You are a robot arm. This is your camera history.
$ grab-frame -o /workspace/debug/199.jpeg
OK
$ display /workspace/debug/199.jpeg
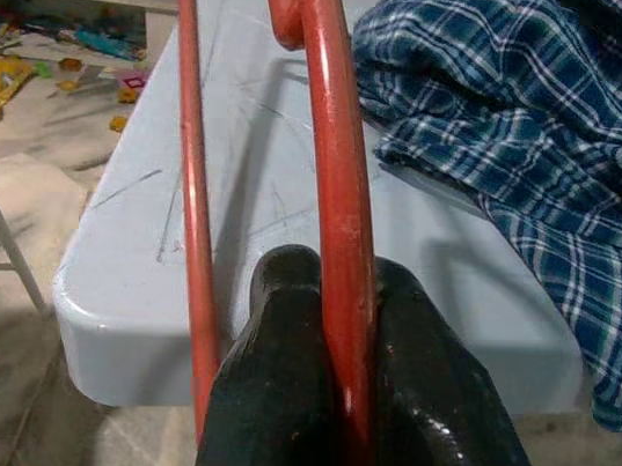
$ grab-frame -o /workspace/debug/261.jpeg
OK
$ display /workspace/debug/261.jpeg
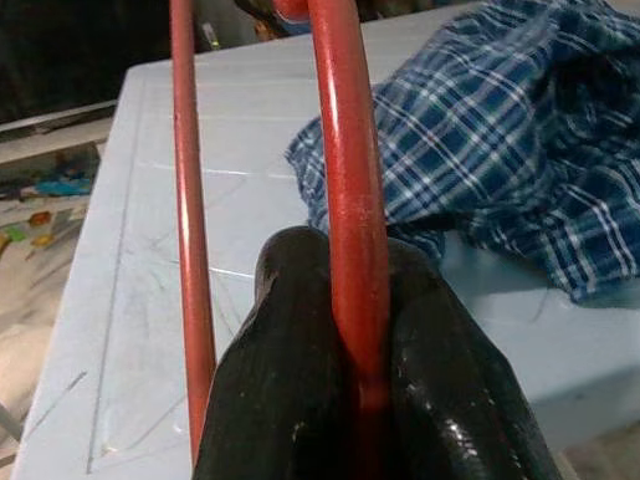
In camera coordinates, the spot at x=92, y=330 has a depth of 257mm.
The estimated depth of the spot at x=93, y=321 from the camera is 263mm.
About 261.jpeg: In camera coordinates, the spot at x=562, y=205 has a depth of 230mm.
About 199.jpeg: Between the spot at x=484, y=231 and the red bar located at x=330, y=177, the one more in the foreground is the red bar located at x=330, y=177.
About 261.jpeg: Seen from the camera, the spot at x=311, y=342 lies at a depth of 61mm.
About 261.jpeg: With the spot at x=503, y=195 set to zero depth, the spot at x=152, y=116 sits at 352mm.
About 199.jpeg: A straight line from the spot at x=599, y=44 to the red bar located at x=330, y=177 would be 187mm long.
